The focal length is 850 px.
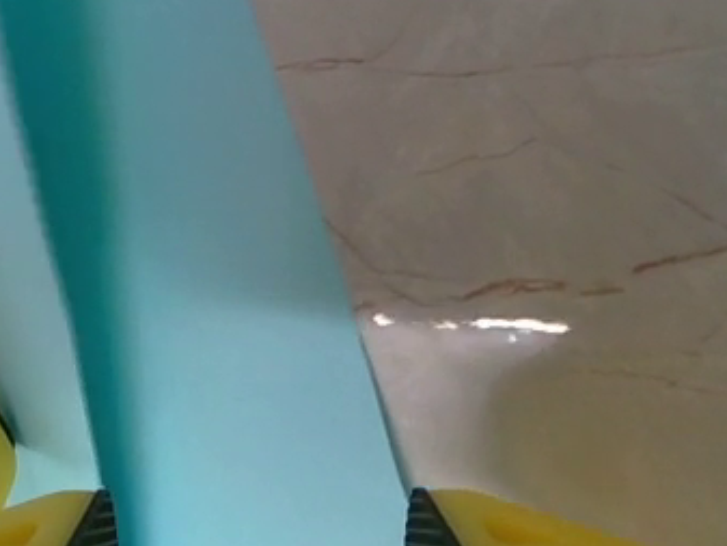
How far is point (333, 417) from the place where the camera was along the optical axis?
11.1cm

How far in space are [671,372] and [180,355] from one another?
66mm

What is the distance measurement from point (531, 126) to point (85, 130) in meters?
0.061

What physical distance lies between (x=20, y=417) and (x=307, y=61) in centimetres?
9.1

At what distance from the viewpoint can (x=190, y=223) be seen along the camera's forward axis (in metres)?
0.108

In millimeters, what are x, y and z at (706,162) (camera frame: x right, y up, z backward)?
(28, 9, -73)

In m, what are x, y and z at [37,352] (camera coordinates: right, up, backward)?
(-0.054, -0.013, -0.137)

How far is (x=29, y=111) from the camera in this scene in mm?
113

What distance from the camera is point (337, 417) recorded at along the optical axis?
111mm

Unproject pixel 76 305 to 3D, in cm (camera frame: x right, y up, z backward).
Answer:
(-4.5, -0.5, -12.9)

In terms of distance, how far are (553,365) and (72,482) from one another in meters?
0.093

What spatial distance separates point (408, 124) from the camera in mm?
85

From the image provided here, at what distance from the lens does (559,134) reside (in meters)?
0.078

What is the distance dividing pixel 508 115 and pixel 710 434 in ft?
0.117

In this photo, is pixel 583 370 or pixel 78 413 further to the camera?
pixel 78 413

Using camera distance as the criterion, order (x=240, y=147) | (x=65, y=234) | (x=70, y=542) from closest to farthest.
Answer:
1. (x=70, y=542)
2. (x=240, y=147)
3. (x=65, y=234)

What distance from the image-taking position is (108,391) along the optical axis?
135 mm

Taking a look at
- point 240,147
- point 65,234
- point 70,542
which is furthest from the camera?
point 65,234

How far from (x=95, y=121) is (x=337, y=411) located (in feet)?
0.161

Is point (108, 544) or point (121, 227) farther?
point (121, 227)

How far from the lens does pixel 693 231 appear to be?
0.077m

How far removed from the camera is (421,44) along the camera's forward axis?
0.080m
